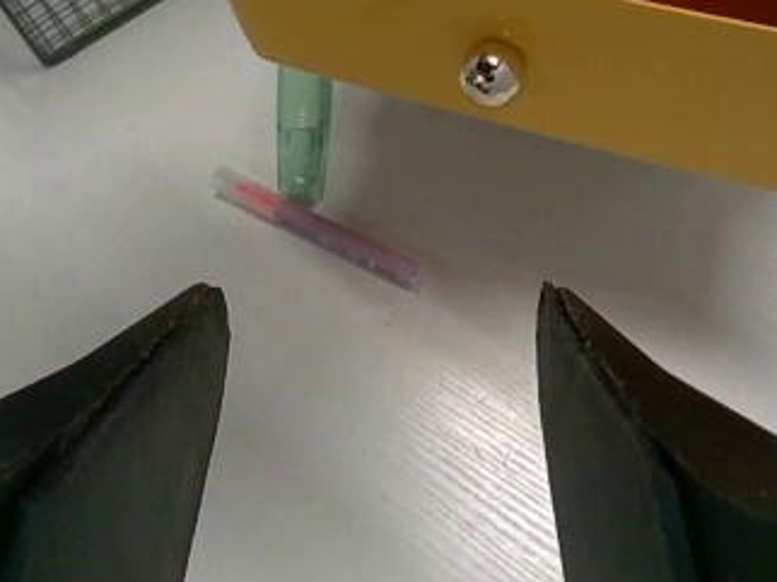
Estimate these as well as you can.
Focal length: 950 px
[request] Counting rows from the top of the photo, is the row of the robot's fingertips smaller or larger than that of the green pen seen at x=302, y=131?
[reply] Larger
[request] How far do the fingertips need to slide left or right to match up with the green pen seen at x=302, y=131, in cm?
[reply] 5.4 cm to the left
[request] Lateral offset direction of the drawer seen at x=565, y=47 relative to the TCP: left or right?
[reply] Right
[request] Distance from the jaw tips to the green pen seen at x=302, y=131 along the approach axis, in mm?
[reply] 245 mm
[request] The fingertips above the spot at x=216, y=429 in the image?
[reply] Yes
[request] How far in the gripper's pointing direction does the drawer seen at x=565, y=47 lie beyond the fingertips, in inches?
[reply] 6.0 in
